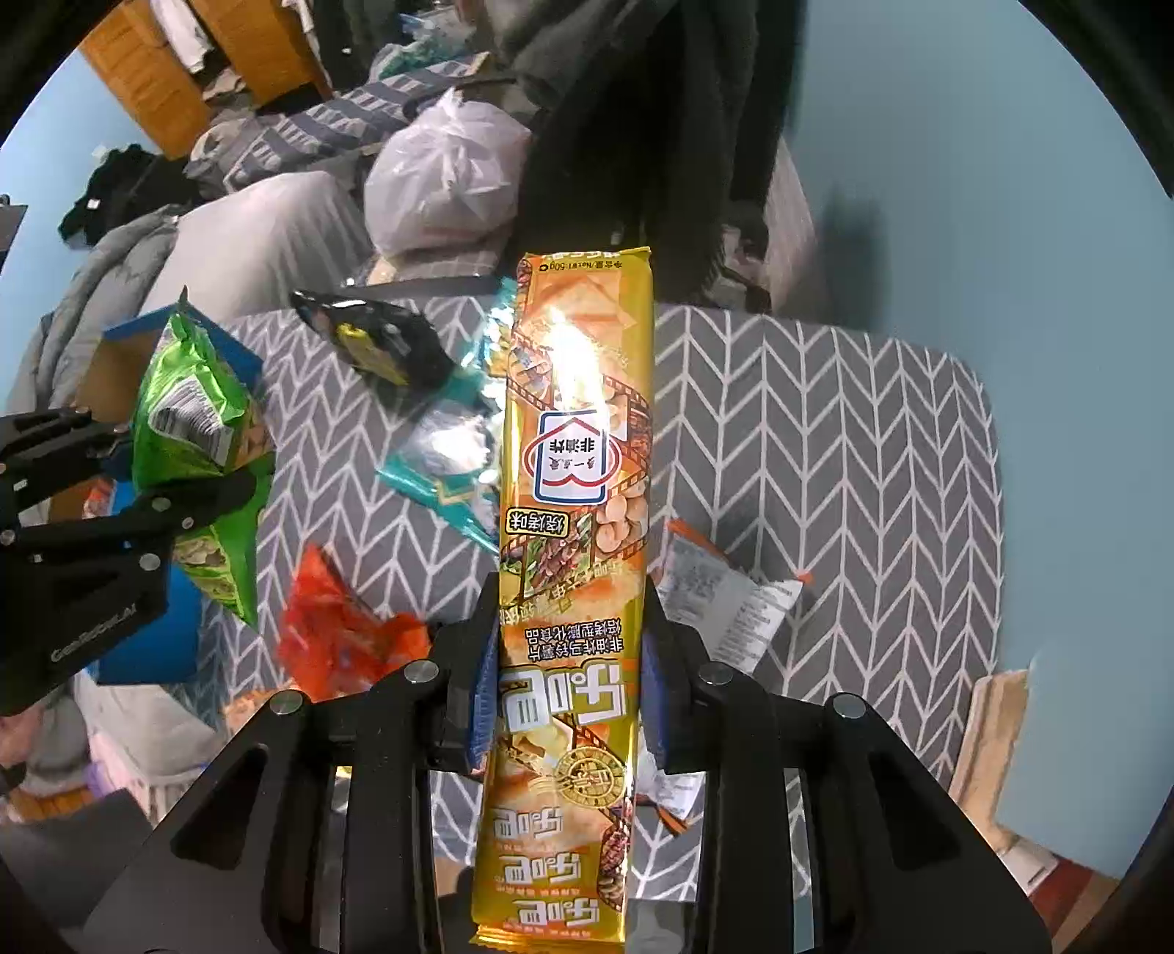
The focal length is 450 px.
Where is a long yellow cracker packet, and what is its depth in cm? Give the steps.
Position in the image: (577, 452)
Opposite edges: (500, 594), (642, 603)
Apparent span = sqrt((642 - 500)**2 + (603 - 594)**2) = 142 px
Actual span ~ 3.3 cm
Distance = focal length * actual span / apparent span = 450 * 3.3 / 142 = 10.5 cm
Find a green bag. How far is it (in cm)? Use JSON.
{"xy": [197, 422], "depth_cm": 13.1}
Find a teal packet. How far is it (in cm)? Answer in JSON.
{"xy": [450, 459], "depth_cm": 29.2}
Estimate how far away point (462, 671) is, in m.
0.08
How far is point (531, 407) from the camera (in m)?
0.12
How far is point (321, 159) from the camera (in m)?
1.15
